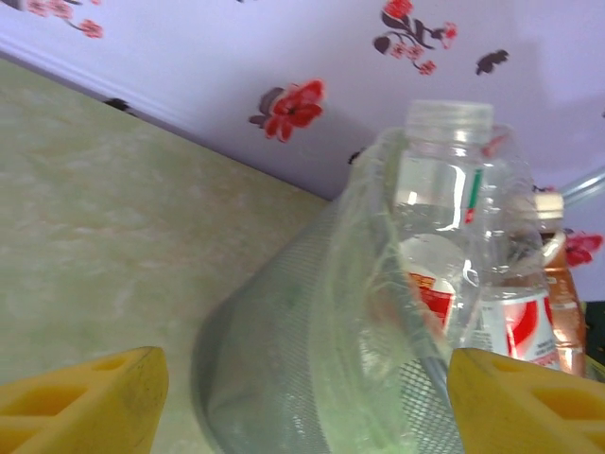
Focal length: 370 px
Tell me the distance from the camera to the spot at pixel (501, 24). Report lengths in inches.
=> 18 in
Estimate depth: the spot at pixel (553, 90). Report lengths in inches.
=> 22 in
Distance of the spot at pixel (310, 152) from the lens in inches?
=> 24 in
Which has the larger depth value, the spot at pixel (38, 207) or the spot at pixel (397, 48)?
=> The spot at pixel (397, 48)
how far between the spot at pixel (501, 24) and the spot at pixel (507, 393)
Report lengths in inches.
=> 21 in
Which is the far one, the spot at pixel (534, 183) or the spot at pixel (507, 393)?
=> The spot at pixel (534, 183)
